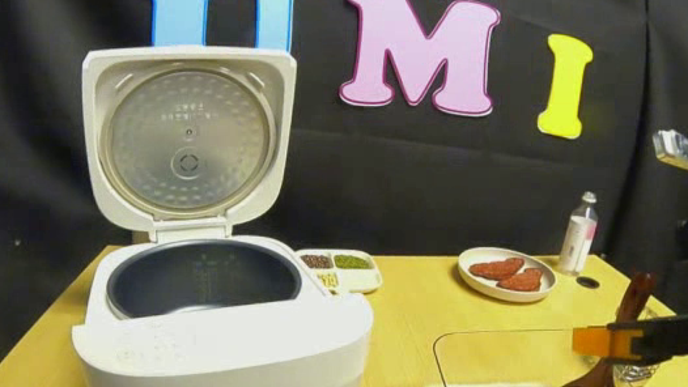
Give me the depth of the surface at (89, 226). Use m. A rough figure will do.
=> 0.75
Give me the depth of the surface at (306, 50). Use m. A rough figure will do.
=> 0.75
Give me the depth of the surface at (538, 9). Use m. A rough figure will do.
=> 0.80
Give me the depth of the surface at (162, 175). Use m. A rough figure will do.
=> 0.46
Give me the depth of the surface at (191, 28). Use m. A rough figure will do.
=> 0.70
Give me the depth of the surface at (593, 3). Use m. A rough figure will do.
=> 0.83
What's the distance between the surface at (33, 84) and the surface at (89, 226) (m)? A rough figure will do.
=> 0.37
